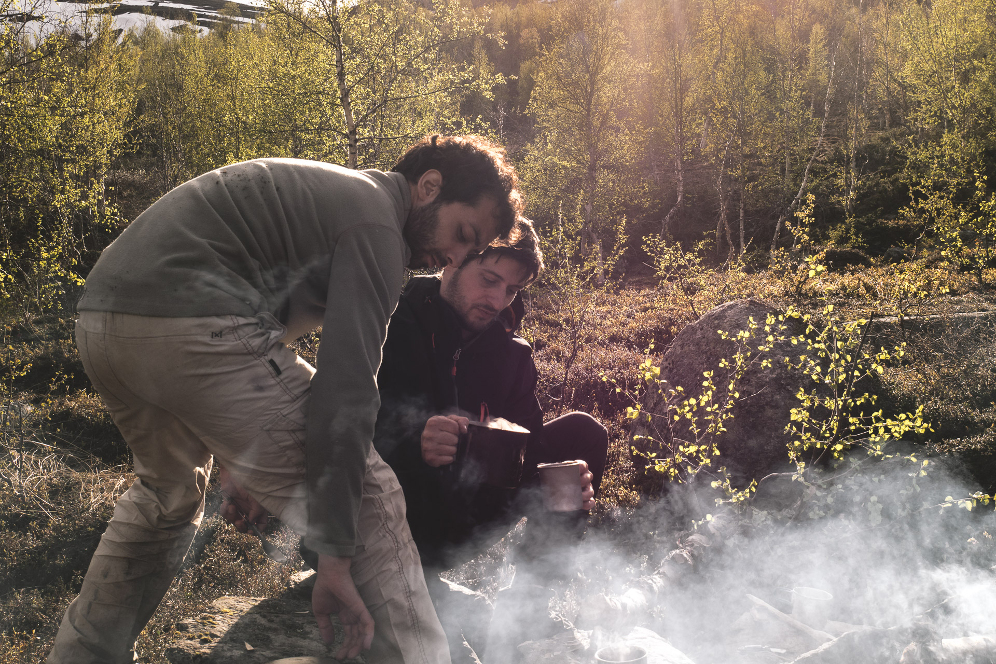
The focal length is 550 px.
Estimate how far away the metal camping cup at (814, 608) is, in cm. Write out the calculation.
Edge pixels: (792, 594), (830, 603)
Physical span ≈ 19.3 cm
Span in the image = sqrt((830 - 792)^2 + (603 - 594)^2) = 39 px
Distance = focal length * physical span / span in the image = 550 * 19.3 / 39 = 272.2 cm
